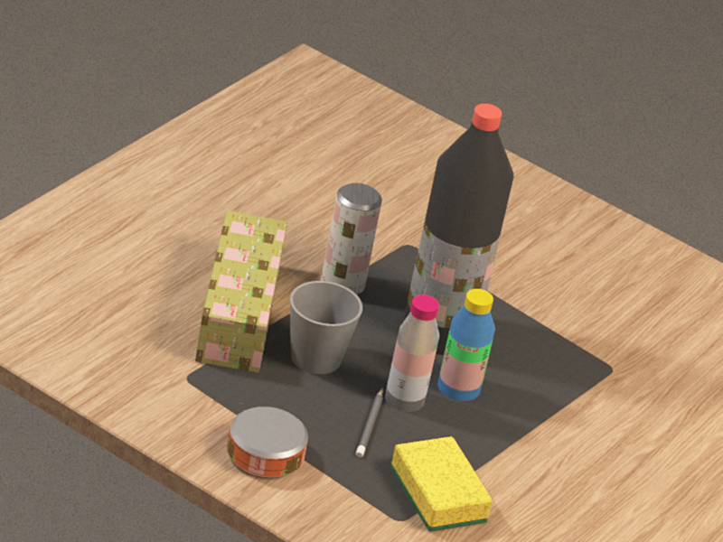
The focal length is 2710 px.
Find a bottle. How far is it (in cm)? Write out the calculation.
Pixel: (463, 219)
Opposite edges: (424, 220), (499, 237)
Span in pixels = sqrt((499 - 424)^2 + (237 - 220)^2) = 77 px
Real span: about 8.6 cm
Depth = focal length * real span / span in pixels = 2710 * 8.6 / 77 = 302.7 cm
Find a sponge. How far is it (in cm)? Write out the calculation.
Pixel: (441, 484)
Opposite edges: (411, 501), (470, 466)
Span in pixels = sqrt((470 - 411)^2 + (501 - 466)^2) = 69 px
Real span: about 7.7 cm
Depth = focal length * real span / span in pixels = 2710 * 7.7 / 69 = 302.4 cm
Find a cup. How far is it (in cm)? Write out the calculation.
Pixel: (322, 324)
Opposite edges: (326, 281), (326, 373)
Span in pixels = 373 - 281 = 92 px
Real span: about 10.5 cm
Depth = focal length * real span / span in pixels = 2710 * 10.5 / 92 = 309.3 cm
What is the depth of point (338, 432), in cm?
299.4
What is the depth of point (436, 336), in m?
2.996
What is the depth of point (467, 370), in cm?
304.7
